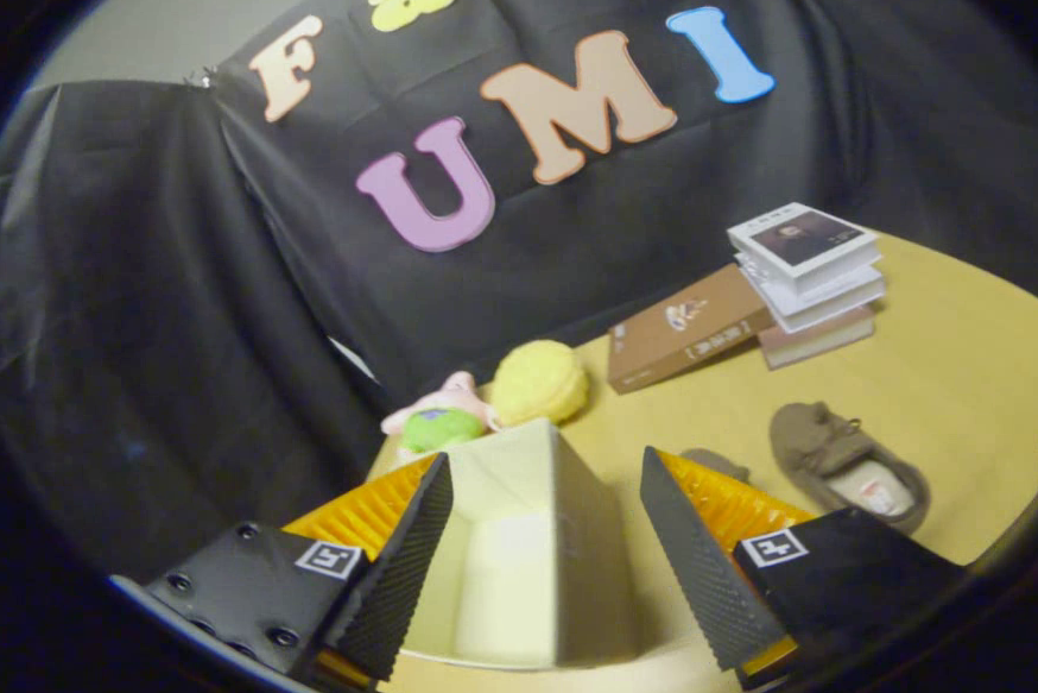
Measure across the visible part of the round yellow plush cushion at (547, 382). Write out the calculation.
Actual size: about 15.0 cm
Endpoints: (491, 385), (587, 380)
Size in pixels = sqrt((587 - 491)^2 + (385 - 380)^2) = 96 px
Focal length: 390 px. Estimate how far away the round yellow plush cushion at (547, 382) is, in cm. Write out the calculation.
Distance = focal length * actual size / size in pixels = 390 * 15.0 / 96 = 60.9 cm
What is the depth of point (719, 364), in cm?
53.7
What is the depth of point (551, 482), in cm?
26.0
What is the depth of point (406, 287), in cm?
95.1
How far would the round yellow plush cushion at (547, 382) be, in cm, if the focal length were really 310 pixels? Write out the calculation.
Distance = focal length * actual size / size in pixels = 310 * 15.0 / 96 = 48.4 cm
